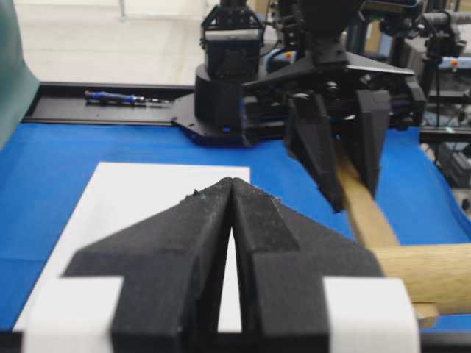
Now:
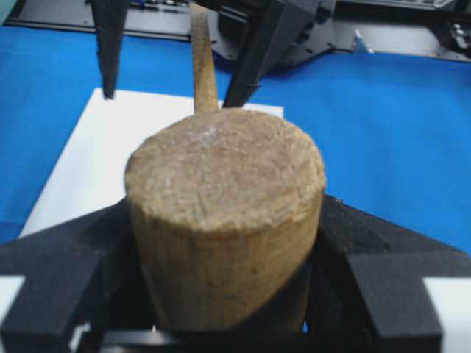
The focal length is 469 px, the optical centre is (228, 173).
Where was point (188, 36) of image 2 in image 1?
[172, 122]
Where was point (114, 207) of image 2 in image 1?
moved
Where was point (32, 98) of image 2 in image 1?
[49, 173]
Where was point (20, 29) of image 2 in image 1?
[35, 124]
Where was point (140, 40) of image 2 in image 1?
[133, 127]
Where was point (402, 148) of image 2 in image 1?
hidden
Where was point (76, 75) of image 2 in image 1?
[83, 155]
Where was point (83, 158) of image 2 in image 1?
[92, 212]
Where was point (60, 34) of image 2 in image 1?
[68, 127]
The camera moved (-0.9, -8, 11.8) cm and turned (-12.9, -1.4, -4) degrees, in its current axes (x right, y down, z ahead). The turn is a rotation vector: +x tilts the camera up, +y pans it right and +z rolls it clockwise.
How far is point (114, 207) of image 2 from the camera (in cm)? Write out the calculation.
In image 1: it moved, so can't triangulate
Depth: about 13.6 cm
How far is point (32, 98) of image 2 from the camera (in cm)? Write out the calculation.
In image 1: (49, 173)
Lens distortion: small
With the camera's turn undone = (49, 173) rotated by (12.9, 1.4, 4) degrees = (61, 54)
Parallax in y = 54 - 98 = -44 px
Pixels from centre = 54 - 173 = -119 px
Depth = (focal length * move down - pixels from centre * move ahead) / parallax = (469 * (-8) - (-119) * 11.8) / (-44) = (-3752 - (-1404.2)) / (-44) = -2347.8 / (-44) = 53.4 cm
